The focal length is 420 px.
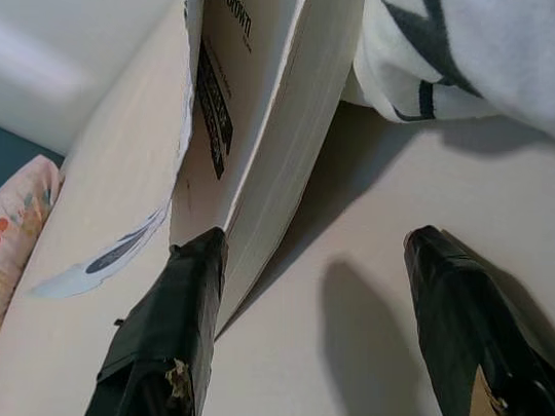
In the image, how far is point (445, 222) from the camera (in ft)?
0.352

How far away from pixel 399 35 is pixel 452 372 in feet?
0.211

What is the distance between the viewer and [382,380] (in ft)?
0.334

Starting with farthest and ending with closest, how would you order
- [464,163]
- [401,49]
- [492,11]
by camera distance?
[464,163], [401,49], [492,11]

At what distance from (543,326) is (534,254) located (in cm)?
1.5

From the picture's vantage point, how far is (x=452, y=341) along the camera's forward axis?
0.075 m

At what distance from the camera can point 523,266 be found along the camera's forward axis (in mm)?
89

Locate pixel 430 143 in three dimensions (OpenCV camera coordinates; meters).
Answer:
(0.045, -0.019, 0.122)

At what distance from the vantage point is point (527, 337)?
6.8 cm

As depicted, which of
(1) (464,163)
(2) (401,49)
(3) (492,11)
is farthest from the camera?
(1) (464,163)

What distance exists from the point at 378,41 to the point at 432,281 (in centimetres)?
5.2

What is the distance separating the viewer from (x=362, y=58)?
105 mm

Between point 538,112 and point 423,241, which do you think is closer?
point 538,112

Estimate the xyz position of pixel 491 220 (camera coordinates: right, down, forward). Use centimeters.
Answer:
(5.1, 0.3, 9.8)

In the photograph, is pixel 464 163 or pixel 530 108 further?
pixel 464 163

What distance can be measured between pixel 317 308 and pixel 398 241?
34mm

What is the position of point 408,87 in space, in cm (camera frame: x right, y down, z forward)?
(2.9, -2.7, 9.2)

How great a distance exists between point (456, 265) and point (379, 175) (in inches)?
2.21

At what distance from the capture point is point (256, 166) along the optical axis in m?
0.127

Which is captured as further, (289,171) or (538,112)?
(289,171)

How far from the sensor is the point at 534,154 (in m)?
0.095

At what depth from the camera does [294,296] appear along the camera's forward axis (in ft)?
0.467

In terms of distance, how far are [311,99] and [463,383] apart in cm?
7.7
